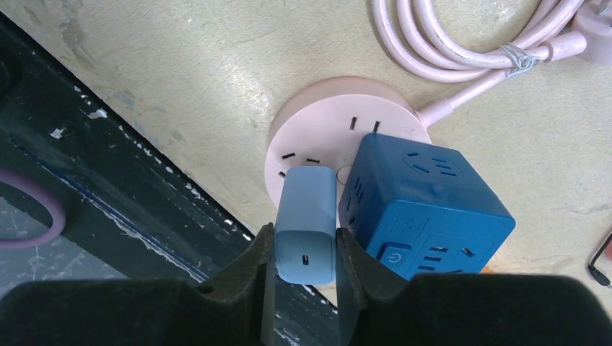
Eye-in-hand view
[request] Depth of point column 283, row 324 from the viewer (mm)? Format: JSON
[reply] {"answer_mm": 313}
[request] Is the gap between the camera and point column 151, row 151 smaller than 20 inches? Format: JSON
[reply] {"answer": true}
